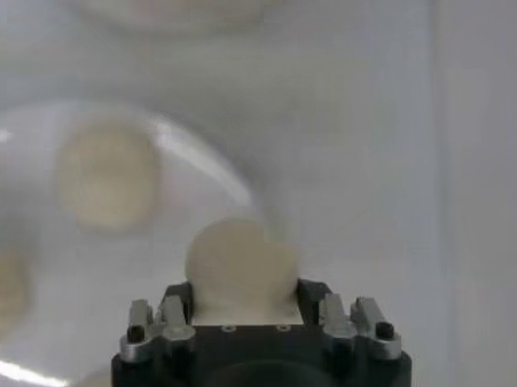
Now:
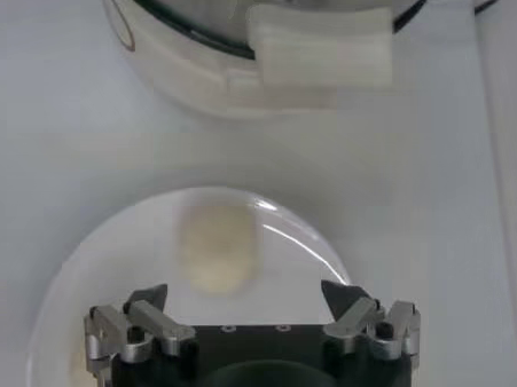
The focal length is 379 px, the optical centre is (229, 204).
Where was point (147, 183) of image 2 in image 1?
[23, 96]
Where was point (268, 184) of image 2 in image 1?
[178, 107]
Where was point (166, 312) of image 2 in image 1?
[43, 252]
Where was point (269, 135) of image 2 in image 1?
[181, 50]
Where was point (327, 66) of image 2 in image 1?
out of view
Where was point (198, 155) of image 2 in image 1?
[92, 66]
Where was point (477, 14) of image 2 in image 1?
out of view
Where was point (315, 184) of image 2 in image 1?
[235, 110]
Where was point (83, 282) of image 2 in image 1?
out of view
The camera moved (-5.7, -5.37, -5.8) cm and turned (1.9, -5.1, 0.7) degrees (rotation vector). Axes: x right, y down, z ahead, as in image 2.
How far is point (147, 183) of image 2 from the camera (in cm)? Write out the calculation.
Same point in image 1: (23, 96)
Lens distortion: small
Without the rotation = (23, 96) rotated by (-1.9, 5.1, -0.7) degrees = (65, 116)
Disparity in x = 65 - 147 = -82 px
Pixels from centre = 65 - 229 = -164 px
Depth = (focal length * move right - pixels from centre * move ahead) / disparity = (379 * (-5.7) - (-164) * (-5.8)) / (-82) = (-2160.3 - 951.2) / (-82) = -3111.5 / (-82) = 37.9 cm
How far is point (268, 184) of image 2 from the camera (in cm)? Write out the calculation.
Same point in image 1: (178, 107)
Lens distortion: small
Without the rotation = (178, 107) rotated by (-1.9, 5.1, -0.7) degrees = (211, 121)
Disparity in y = 121 - 184 = -63 px
Pixels from centre = 121 - 204 = -83 px
Depth = (focal length * move down - pixels from centre * move ahead) / disparity = (379 * (-5.37) - (-83) * (-5.8)) / (-63) = (-2035.23 - 481.4) / (-63) = -2516.63 / (-63) = 39.9 cm
